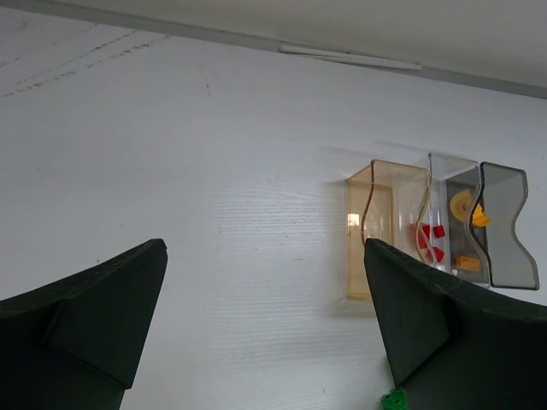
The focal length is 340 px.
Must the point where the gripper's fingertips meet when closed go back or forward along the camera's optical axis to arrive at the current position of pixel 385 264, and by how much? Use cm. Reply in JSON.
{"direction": "back", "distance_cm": 2.6}

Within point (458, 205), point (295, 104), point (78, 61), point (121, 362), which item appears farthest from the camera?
point (458, 205)

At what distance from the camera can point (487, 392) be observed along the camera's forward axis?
67 millimetres

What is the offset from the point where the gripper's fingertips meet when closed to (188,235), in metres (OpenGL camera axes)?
(-0.088, -0.011, -0.210)

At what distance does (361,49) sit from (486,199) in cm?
29.4

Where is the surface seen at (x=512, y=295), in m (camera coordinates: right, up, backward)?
(0.348, -0.126, -0.487)

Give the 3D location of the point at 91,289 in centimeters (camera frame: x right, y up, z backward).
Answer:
(-5.1, -2.2, -9.2)

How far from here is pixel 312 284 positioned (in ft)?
1.285

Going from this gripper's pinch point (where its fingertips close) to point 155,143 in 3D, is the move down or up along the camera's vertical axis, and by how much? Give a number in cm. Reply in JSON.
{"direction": "up", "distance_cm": 8.9}

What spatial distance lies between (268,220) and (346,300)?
0.134m

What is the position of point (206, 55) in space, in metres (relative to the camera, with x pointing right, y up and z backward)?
(-0.086, 0.189, -0.410)

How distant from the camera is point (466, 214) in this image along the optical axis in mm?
439

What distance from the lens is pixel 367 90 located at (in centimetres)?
47.6

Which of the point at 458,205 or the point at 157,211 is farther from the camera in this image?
the point at 458,205

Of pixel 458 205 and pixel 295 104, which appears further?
pixel 458 205

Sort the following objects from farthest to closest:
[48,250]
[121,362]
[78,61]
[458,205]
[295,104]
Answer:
[458,205] > [295,104] > [78,61] > [48,250] > [121,362]

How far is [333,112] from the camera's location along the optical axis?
0.452 meters

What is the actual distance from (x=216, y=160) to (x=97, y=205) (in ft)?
0.438

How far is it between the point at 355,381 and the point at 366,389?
0.016m

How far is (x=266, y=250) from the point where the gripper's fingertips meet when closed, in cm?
23.5

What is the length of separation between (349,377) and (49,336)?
37.4cm

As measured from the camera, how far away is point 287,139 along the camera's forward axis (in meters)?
0.421

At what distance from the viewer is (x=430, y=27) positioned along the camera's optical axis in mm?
459

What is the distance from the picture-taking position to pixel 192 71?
0.400 m

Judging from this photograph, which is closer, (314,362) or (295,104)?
(314,362)

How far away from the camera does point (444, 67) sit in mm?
553

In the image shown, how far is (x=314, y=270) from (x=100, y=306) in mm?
318
